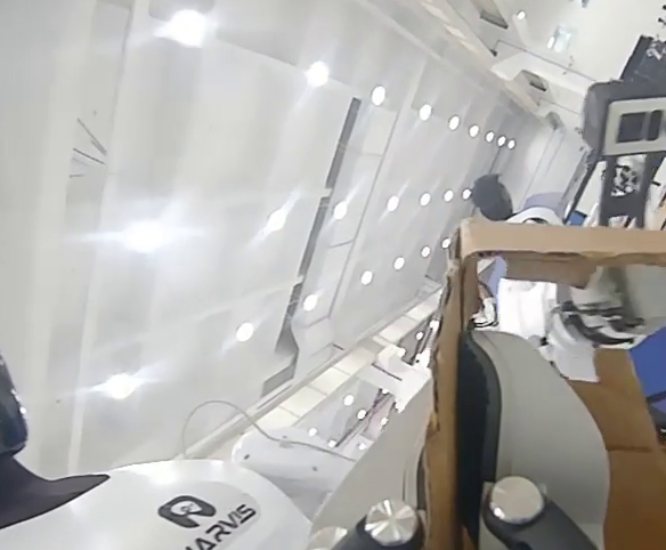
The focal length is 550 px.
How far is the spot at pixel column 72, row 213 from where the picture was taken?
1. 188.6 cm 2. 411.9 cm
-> 2
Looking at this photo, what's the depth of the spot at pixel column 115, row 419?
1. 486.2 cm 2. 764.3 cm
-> 1
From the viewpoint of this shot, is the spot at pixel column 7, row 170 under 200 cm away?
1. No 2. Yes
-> 1
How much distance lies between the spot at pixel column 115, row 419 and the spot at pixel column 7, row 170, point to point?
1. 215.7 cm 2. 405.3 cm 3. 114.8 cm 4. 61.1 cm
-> 1
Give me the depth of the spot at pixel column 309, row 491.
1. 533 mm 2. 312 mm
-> 1
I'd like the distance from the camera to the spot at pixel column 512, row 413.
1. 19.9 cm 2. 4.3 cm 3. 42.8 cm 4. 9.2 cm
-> 4
